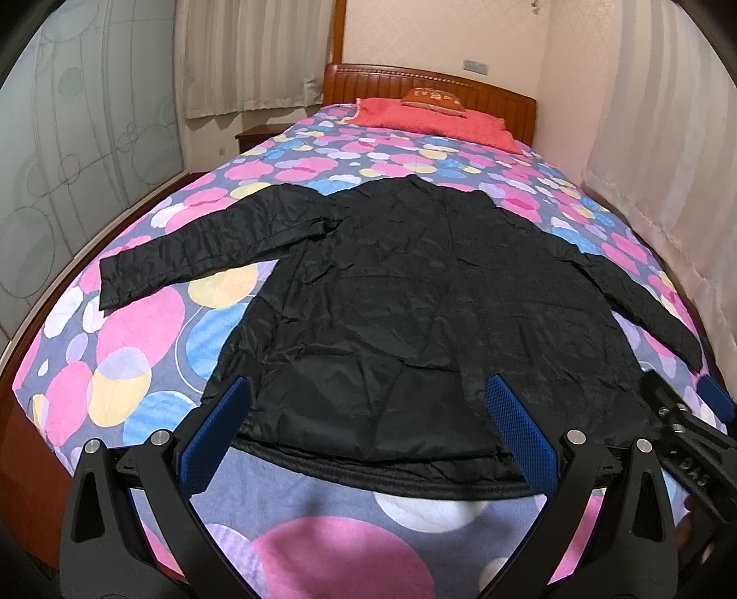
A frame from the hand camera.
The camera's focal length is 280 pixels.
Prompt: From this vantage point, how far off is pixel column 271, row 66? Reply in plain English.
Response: Pixel column 271, row 66 sits about 55.0 in away.

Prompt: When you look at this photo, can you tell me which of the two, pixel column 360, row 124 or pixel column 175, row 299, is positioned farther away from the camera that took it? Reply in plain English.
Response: Pixel column 360, row 124 lies farther out.

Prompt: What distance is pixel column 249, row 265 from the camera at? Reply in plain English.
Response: Its depth is about 15.1 in.

